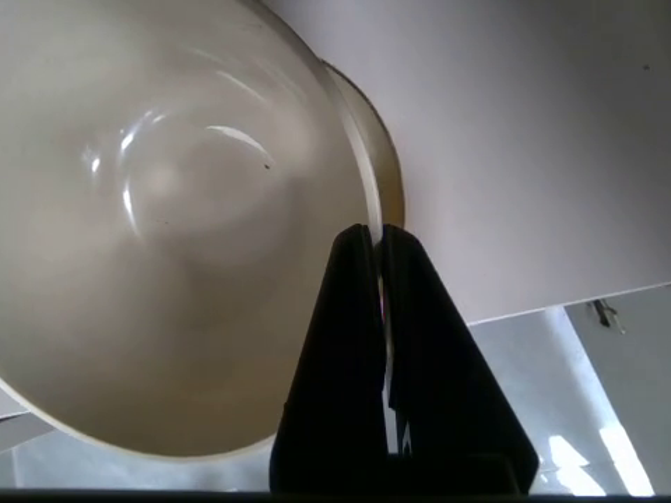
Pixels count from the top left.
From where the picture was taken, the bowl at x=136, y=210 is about 19.4 cm away.
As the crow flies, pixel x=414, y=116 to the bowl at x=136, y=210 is 12.7 cm.
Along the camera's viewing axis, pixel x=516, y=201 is 19.7 cm out.
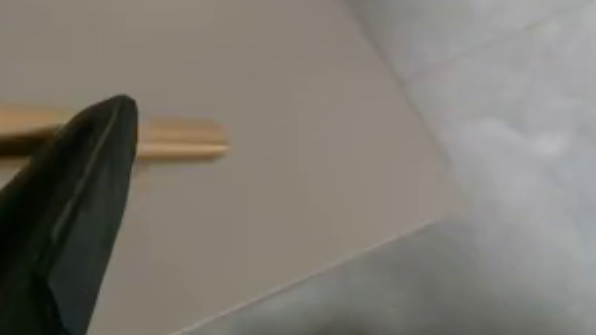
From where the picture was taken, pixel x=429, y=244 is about 72.3 cm away.
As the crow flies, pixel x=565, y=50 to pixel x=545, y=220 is 17.7 cm.
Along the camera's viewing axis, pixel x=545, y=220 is 66.6 cm out.
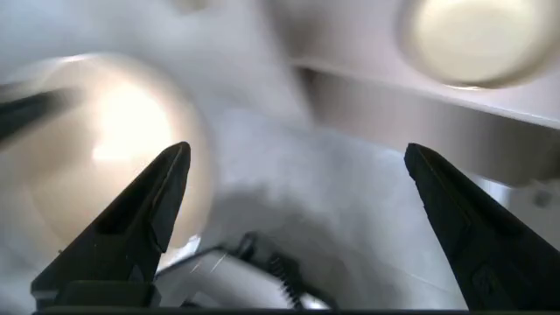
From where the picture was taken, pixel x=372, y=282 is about 66.3 cm away.
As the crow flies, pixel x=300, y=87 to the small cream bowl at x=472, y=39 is 23.0 cm.
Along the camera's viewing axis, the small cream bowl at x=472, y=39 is 34.9 cm out.
